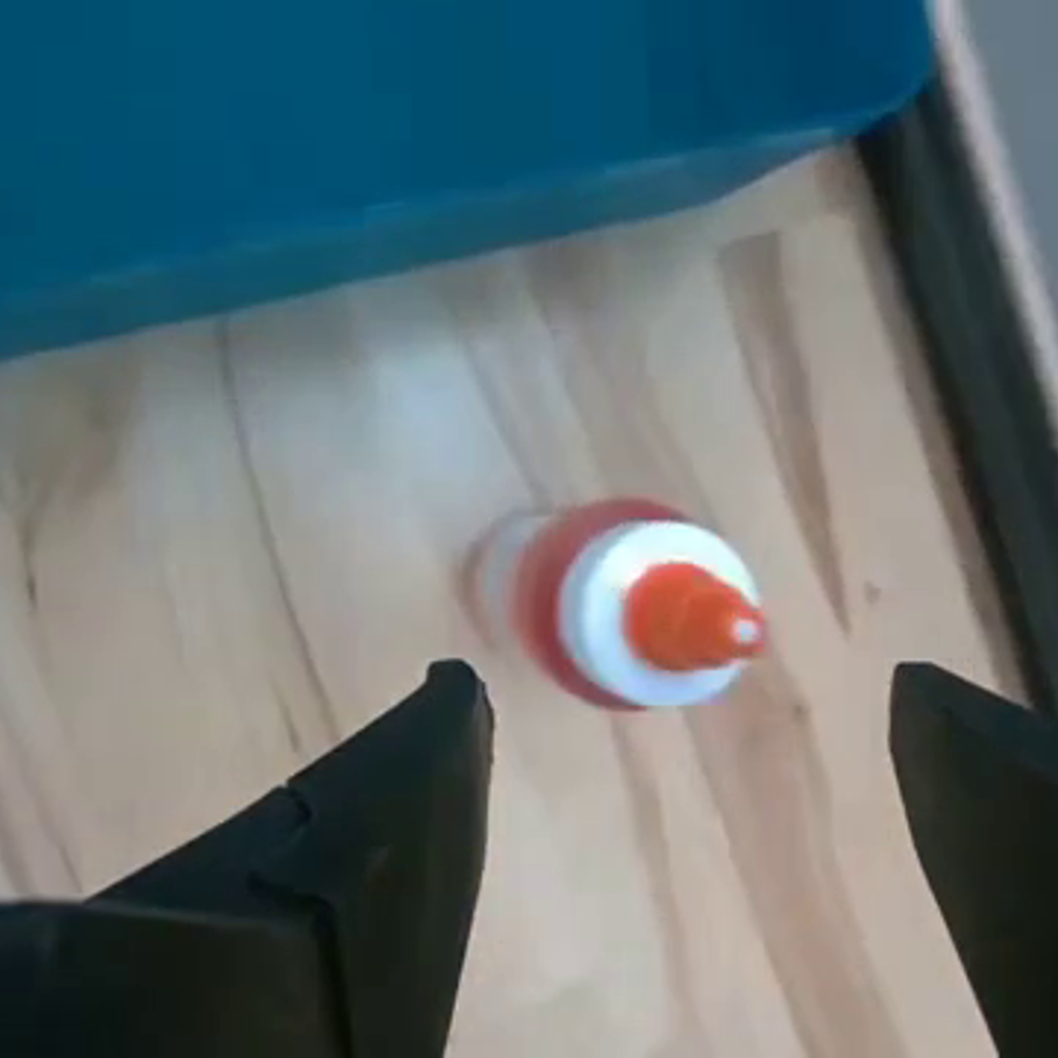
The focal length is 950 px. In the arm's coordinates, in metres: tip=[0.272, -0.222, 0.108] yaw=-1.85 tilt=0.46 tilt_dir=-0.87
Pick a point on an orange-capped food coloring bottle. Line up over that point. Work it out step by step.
Orange-capped food coloring bottle: pixel (615, 586)
Going straight down, the gripper lands at: (629, 668)
Offset right in the picture ≈ -0.002 m
Offset up in the picture ≈ 0.011 m
Picture right, in the arm's axes = (cos(yaw), sin(yaw)) = (cos(-1.85), sin(-1.85)) = (-0.276, -0.961)
Picture up, in the arm's axes = (-sin(yaw), cos(yaw)) = (0.961, -0.276)
Move = offset right × picture right + offset up × picture up = -0.002 × (-0.276, -0.961) + 0.011 × (0.961, -0.276) = (0.011, -0.001) m
Goal = tip + move = (0.272, -0.222) + (0.011, -0.001) = (0.283, -0.223) m
Length of the move = √(0.011² + (-0.001)²) = 0.011 m
Lined up already (within 0.02 m)? 0.011 < 0.02, so yes
